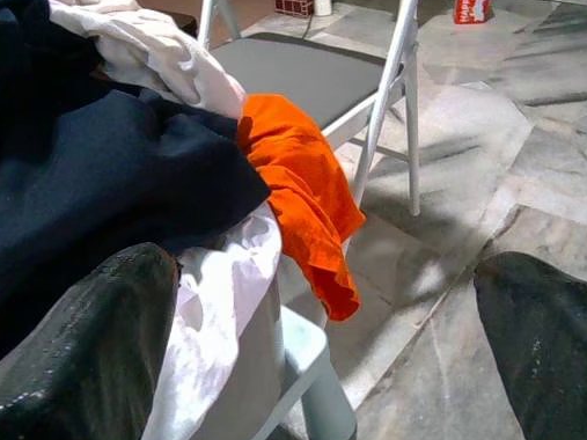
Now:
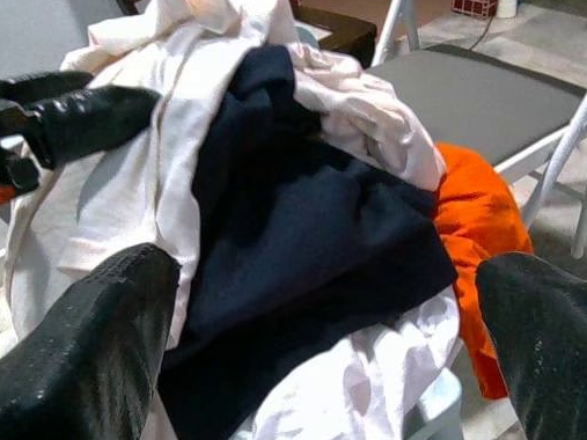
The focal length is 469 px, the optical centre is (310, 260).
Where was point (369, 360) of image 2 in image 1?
[198, 281]
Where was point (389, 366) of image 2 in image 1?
[216, 279]
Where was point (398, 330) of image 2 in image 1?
[223, 250]
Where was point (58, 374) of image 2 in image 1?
on the gripper
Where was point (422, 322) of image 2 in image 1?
[246, 242]
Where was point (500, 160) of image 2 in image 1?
[325, 125]
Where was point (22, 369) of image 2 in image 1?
on the gripper
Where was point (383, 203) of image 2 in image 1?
[184, 128]
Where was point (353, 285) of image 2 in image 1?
[166, 209]
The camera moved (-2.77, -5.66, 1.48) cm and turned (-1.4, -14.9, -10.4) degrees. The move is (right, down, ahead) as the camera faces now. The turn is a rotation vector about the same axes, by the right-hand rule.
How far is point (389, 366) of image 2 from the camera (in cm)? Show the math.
Same point in image 1: (216, 279)
Lens distortion: small
With the camera's turn undone = (216, 279) rotated by (1.4, 14.9, 10.4) degrees = (338, 261)
Disparity in y = 261 - 366 = -105 px
Pixels from centre = 261 - 260 = 1 px
Depth = (focal length * move down - pixels from centre * move ahead) / disparity = (469 * (-5.66) - 1 * 1.48) / (-105) = (-2654.54 - 1.48) / (-105) = -2656.02 / (-105) = 25.3 cm
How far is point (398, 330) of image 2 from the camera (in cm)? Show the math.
Same point in image 1: (223, 250)
Lens distortion: small
With the camera's turn undone = (223, 250) rotated by (1.4, 14.9, 10.4) degrees = (350, 234)
Disparity in y = 234 - 330 = -96 px
Pixels from centre = 234 - 260 = -26 px
Depth = (focal length * move down - pixels from centre * move ahead) / disparity = (469 * (-5.66) - (-26) * 1.48) / (-96) = (-2654.54 - (-38.48)) / (-96) = -2616.06 / (-96) = 27.3 cm
